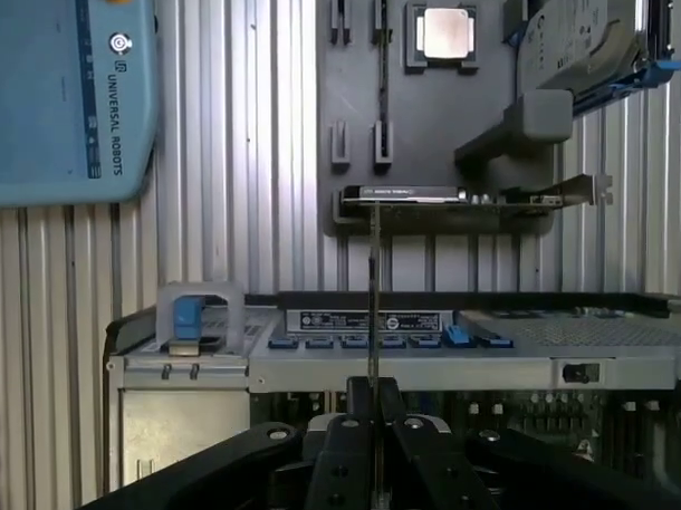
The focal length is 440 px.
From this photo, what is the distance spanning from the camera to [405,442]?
98mm

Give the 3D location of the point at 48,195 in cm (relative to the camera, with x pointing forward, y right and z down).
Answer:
(34.6, -23.3, -4.7)

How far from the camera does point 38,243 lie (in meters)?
0.377

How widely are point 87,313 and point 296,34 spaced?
30.6 cm

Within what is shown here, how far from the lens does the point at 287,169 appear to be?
0.386m

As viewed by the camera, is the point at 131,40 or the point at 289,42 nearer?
the point at 131,40

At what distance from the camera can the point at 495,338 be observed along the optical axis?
0.265 metres

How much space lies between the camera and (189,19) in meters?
0.378

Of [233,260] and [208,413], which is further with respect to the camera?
[233,260]

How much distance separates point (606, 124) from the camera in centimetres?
40.0

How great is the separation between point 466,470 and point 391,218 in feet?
1.000

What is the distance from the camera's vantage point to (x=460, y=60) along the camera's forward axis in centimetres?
37.8

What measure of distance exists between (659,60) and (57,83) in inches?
16.38

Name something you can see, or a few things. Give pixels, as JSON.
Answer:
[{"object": "ram", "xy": [374, 306]}]

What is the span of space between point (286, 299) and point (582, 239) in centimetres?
27.3

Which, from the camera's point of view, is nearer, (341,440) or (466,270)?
(341,440)

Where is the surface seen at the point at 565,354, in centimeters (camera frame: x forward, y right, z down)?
(23.3, 12.0, 5.3)

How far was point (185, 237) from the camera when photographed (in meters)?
0.382
